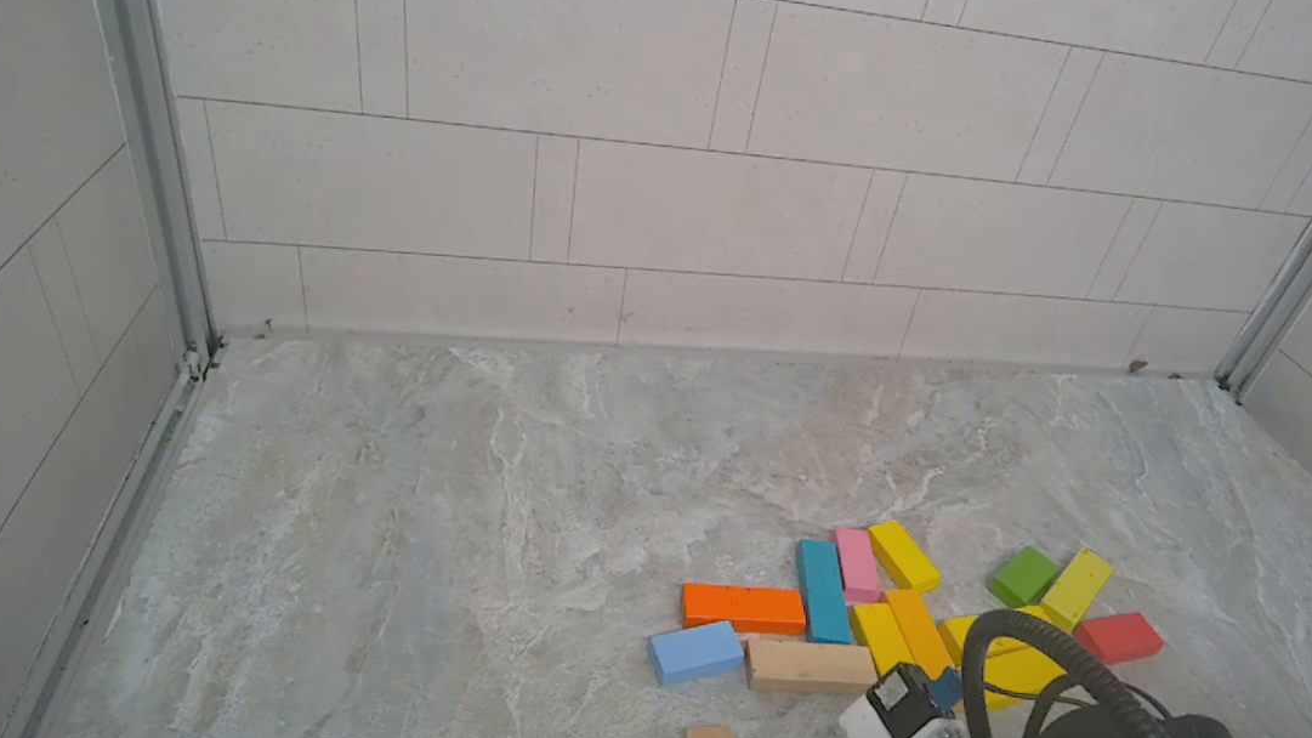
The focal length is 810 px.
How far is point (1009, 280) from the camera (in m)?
0.883
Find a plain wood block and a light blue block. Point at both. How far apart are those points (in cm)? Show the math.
Plain wood block: at (789, 664), depth ≈ 54.0 cm
Light blue block: at (700, 649), depth ≈ 53.6 cm
Gap in the image plane ≈ 6.0 cm
Depth gap = 54.0 − 53.6 = 0.4 cm
Straight-line distance = √(gap in the image plane² + depth gap²) = √(6.0² + 0.4²) = 6.0 cm
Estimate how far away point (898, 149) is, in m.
0.770
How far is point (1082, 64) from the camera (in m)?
0.757
